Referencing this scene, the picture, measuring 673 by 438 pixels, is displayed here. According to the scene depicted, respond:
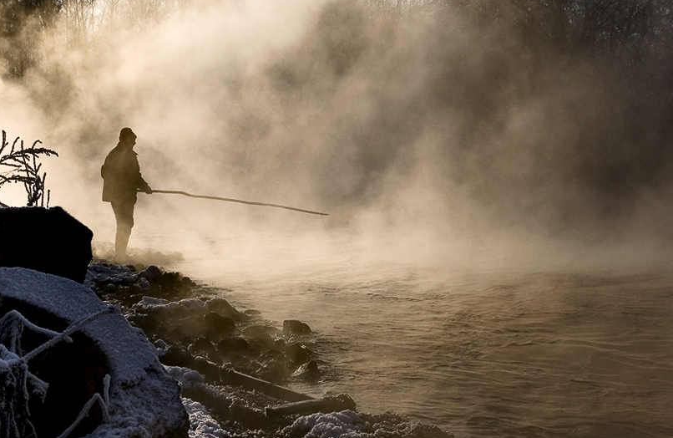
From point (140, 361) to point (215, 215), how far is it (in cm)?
1744

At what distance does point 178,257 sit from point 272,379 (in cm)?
706

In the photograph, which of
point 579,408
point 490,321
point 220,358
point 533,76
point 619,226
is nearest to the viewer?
point 579,408

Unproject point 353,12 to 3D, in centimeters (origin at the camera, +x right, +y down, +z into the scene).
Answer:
(59, -710, 2303)

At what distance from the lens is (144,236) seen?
50.8 ft

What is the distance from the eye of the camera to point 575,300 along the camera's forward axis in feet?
26.1

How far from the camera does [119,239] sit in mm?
10880

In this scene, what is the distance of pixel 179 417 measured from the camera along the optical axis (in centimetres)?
226

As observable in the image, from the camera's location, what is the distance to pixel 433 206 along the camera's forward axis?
692 inches

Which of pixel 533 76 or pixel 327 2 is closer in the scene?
pixel 533 76

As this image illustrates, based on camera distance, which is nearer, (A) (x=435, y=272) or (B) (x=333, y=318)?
(B) (x=333, y=318)

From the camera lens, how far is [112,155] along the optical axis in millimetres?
10599

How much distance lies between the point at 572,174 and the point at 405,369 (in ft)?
42.5

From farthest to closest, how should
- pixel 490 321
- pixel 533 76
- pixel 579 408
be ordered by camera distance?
pixel 533 76 > pixel 490 321 > pixel 579 408

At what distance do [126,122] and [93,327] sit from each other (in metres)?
23.6

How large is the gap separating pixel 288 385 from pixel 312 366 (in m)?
0.38

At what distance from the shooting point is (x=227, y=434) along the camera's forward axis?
12.3ft

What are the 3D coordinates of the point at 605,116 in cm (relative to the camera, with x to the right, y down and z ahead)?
(687, -261, 1708)

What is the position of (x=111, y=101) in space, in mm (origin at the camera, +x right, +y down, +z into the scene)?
(-8399, -4380, 25133)

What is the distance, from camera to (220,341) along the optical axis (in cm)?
579

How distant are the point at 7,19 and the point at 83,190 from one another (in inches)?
499

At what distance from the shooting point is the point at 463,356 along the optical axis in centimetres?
570

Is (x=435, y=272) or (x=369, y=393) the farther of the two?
(x=435, y=272)
